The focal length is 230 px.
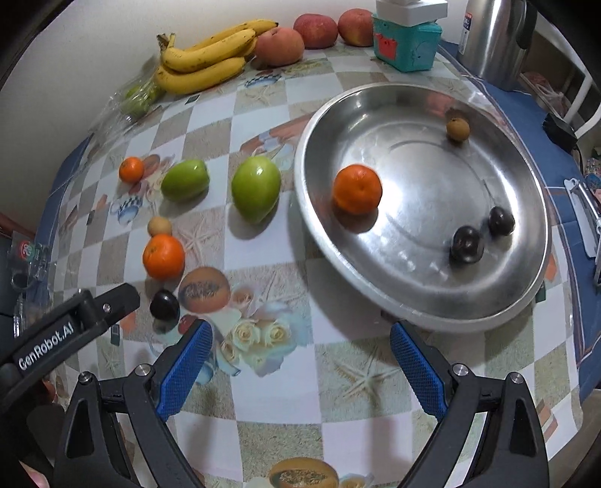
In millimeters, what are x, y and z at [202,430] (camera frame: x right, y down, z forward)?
(-84, 149, 145)

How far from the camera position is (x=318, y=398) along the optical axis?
14.2 centimetres

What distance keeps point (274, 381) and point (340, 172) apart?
0.16 m

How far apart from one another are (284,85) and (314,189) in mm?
190

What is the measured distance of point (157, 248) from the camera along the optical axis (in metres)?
0.16

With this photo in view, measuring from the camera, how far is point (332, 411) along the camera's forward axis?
0.14 m

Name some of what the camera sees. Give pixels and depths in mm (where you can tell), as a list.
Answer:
- teal box (405, 43)
- steel kettle (495, 41)
- steel bowl (522, 300)
- small brown fruit (458, 129): 161 mm

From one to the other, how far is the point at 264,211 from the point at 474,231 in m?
0.16

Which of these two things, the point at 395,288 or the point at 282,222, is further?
the point at 282,222

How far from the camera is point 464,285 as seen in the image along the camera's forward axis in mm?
144

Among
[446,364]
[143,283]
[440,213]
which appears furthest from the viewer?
[143,283]

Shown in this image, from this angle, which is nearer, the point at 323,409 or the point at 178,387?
the point at 178,387

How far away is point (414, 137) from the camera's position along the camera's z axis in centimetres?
18.6

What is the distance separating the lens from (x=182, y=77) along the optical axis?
0.25 meters

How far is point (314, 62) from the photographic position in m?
0.25

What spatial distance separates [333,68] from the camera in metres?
0.23

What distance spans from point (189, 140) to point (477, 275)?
33.4 centimetres

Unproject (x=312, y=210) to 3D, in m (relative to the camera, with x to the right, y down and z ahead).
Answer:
(0.009, -0.031, 0.147)
